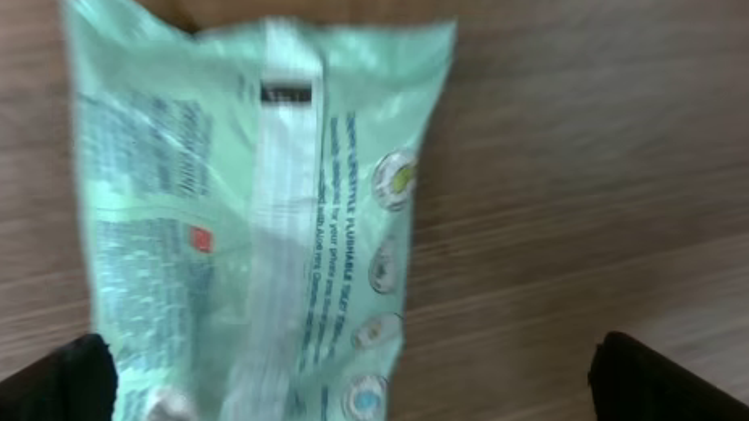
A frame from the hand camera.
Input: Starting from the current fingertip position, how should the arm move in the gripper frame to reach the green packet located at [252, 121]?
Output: left: 2.1 centimetres, up: 3.4 centimetres and forward: 3.5 centimetres
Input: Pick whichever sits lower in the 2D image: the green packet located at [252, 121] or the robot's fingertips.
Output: the robot's fingertips
